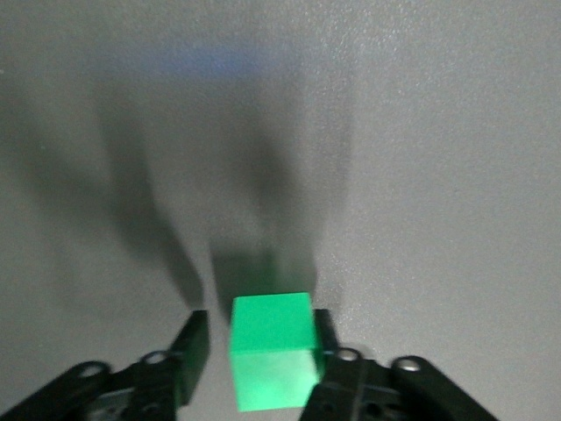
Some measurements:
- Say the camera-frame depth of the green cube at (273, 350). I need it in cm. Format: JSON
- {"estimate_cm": 13.2}
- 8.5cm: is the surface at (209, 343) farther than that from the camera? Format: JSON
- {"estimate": true}
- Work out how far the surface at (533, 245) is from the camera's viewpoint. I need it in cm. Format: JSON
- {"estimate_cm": 14.9}
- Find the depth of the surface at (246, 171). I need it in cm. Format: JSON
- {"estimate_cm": 12.9}
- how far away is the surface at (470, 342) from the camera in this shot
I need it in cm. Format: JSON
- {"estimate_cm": 17.3}
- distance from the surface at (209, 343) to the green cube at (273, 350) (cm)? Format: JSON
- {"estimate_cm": 4.4}
